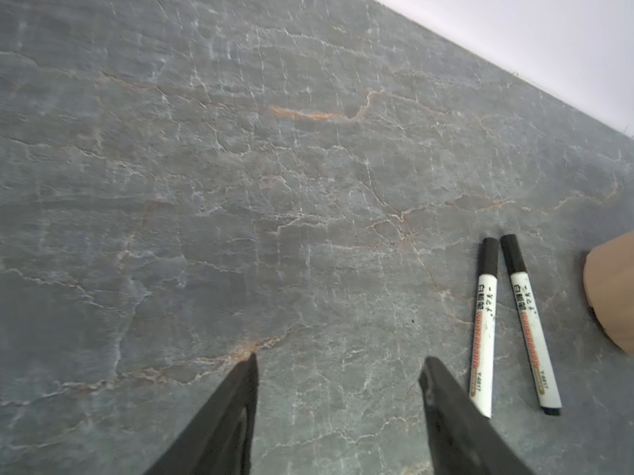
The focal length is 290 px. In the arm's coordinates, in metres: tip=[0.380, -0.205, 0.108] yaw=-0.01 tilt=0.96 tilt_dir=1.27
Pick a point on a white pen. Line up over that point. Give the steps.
White pen: at (521, 283)
Where the gripper would land: (268, 370)
Gap right in the picture ≈ 0.214 m
Gap up in the picture ≈ 0.061 m
Picture right, in the arm's axes = (cos(yaw), sin(yaw)) = (cos(-0.01), sin(-0.01)) = (1.000, -0.010)
Picture up, in the arm's axes = (-sin(yaw), cos(yaw)) = (0.010, 1.000)
Move = gap right × picture right + gap up × picture up = 0.214 × (1.000, -0.010) + 0.061 × (0.010, 1.000) = (0.215, 0.059) m
New position = tip + move = (0.380, -0.205) + (0.215, 0.059) = (0.595, -0.146) m
Length of the move = √(0.215² + 0.059²) = 0.223 m
Lined up before the move (within 0.02 m)? 0.223 ≥ 0.02, so no
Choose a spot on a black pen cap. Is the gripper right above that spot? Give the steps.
Black pen cap: at (512, 253)
Where the gripper would land: (268, 370)
Gap right in the picture ≈ 0.213 m
Gap up in the picture ≈ 0.087 m
Picture right, in the arm's axes = (cos(yaw), sin(yaw)) = (cos(-0.01), sin(-0.01)) = (1.000, -0.010)
Picture up, in the arm's axes = (-sin(yaw), cos(yaw)) = (0.010, 1.000)
Move = gap right × picture right + gap up × picture up = 0.213 × (1.000, -0.010) + 0.087 × (0.010, 1.000) = (0.214, 0.085) m
New position = tip + move = (0.380, -0.205) + (0.214, 0.085) = (0.594, -0.120) m
Length of the move = √(0.214² + 0.085²) = 0.230 m
Lined up (within 0.02 m)? 0.230 ≥ 0.02, so no
